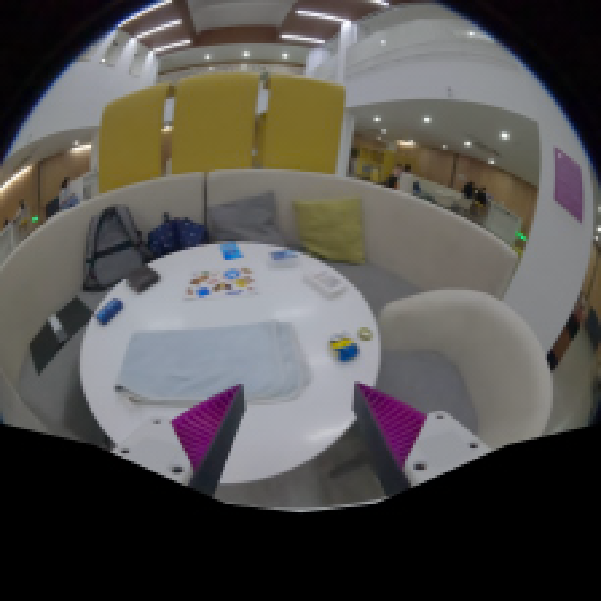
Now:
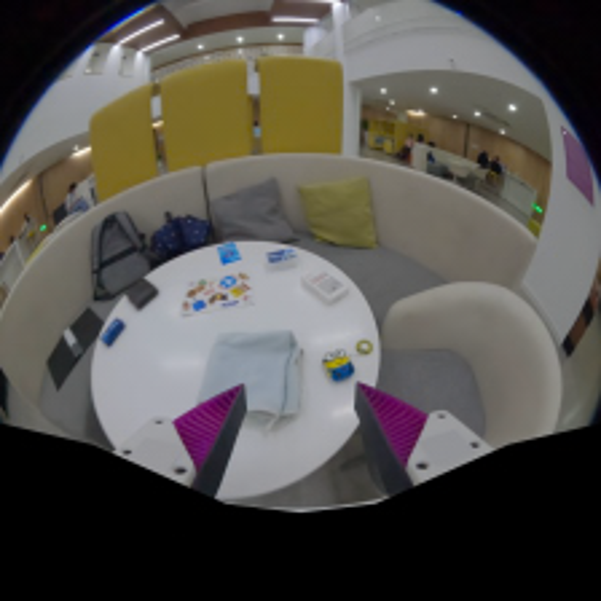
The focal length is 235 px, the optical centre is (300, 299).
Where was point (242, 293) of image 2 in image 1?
[246, 284]
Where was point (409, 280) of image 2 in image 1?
[395, 293]
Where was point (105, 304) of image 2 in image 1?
[95, 295]
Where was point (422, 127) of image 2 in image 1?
[410, 157]
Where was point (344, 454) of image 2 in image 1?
[334, 459]
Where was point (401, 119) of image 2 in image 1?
[390, 148]
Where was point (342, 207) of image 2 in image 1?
[334, 224]
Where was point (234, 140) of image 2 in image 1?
[238, 152]
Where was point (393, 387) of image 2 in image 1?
[386, 383]
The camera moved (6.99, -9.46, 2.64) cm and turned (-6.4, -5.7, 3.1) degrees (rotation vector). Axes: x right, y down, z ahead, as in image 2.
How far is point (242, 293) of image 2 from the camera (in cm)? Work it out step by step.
Same point in image 1: (246, 284)
Lens distortion: small
Without the rotation = (246, 284) rotated by (6.4, 5.7, -3.1) degrees = (268, 260)
Shift in y = 260 - 293 = -33 px
Pixels from centre = 260 - 299 = -39 px
Depth = (focal length * move down - pixels from centre * move ahead) / shift = (235 * (-9.46) - (-39) * 2.64) / (-33) = (-2223.1 - (-102.96)) / (-33) = -2120.14 / (-33) = 64.2 cm
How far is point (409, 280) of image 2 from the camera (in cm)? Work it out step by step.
Same point in image 1: (395, 293)
Lens distortion: too large to triangulate
Estimated depth ~ 108.8 cm
